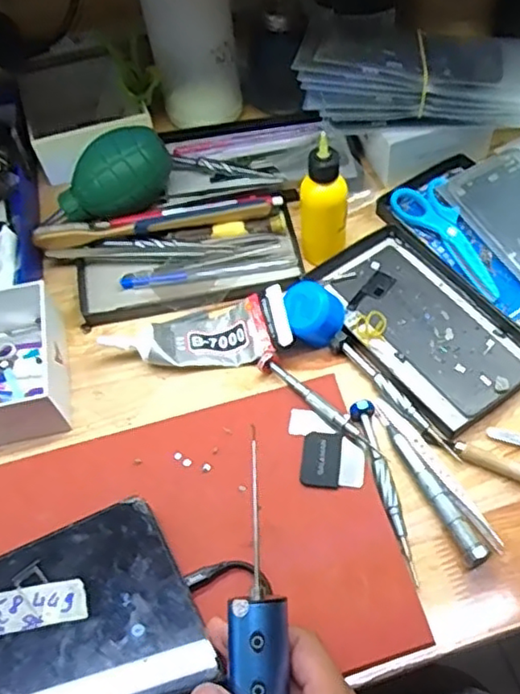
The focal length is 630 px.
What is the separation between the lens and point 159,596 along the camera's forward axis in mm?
366

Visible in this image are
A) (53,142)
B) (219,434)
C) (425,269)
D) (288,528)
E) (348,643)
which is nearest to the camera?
(348,643)

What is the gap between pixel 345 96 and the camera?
535 millimetres

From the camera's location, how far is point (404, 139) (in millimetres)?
539

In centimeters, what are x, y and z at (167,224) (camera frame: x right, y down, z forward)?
(-7.3, -9.7, 54.5)

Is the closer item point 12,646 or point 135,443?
point 12,646

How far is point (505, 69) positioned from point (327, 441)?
1.075 feet

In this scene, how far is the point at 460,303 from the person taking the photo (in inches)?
19.36

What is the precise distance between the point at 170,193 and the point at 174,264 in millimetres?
80

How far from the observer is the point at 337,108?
541mm

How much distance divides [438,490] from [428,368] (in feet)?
0.33

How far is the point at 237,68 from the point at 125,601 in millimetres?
469

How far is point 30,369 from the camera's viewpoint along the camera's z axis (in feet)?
1.61

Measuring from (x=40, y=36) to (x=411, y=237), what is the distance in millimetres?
368

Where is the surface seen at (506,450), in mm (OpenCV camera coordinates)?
(170, 71, 419)

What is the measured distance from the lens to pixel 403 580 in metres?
0.37

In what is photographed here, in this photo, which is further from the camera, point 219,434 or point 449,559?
point 219,434

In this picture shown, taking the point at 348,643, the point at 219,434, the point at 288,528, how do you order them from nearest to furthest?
1. the point at 348,643
2. the point at 288,528
3. the point at 219,434

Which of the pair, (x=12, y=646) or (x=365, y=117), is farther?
(x=365, y=117)

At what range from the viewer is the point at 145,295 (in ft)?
1.71

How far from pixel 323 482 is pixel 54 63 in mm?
443

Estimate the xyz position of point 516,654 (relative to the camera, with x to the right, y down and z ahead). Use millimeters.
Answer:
(402, 481, 913)

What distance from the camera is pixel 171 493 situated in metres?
0.42
